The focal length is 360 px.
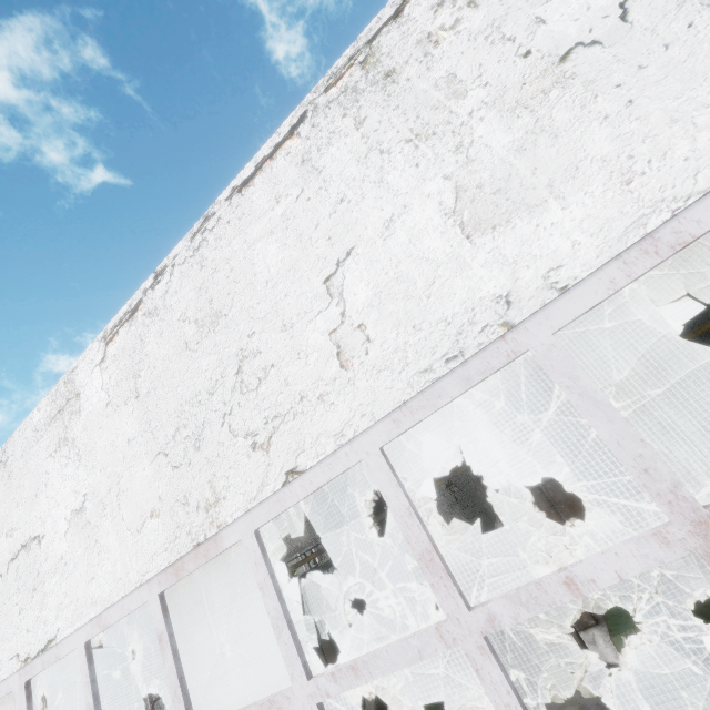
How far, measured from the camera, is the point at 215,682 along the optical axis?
44.2ft

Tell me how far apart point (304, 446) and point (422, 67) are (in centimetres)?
300

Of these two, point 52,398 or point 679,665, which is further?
point 679,665

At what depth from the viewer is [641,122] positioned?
1.95 meters

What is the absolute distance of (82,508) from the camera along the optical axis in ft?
12.9

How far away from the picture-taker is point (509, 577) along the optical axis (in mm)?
7566

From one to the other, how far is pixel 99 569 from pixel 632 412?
1981 cm

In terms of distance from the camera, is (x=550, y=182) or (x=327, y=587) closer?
(x=550, y=182)

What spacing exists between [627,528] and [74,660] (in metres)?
15.7

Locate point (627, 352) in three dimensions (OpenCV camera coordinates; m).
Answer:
(12.75, -0.13, 16.62)

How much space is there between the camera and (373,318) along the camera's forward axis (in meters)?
2.56

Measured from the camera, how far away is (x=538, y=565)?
288 inches

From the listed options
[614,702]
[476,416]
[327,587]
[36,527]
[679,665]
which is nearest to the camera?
[36,527]

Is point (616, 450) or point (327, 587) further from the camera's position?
point (327, 587)

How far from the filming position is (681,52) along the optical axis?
75.2 inches

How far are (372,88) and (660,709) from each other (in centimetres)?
877

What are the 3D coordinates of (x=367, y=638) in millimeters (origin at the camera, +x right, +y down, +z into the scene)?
(317, 7036, 8812)

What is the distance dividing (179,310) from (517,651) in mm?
11704

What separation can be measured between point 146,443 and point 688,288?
842 inches

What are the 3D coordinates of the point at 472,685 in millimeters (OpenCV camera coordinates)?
(2983, 8411, 9047)

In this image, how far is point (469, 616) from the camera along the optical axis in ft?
6.66

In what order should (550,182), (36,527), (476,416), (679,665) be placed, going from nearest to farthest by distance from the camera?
(550,182)
(36,527)
(679,665)
(476,416)

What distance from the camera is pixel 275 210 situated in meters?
3.19
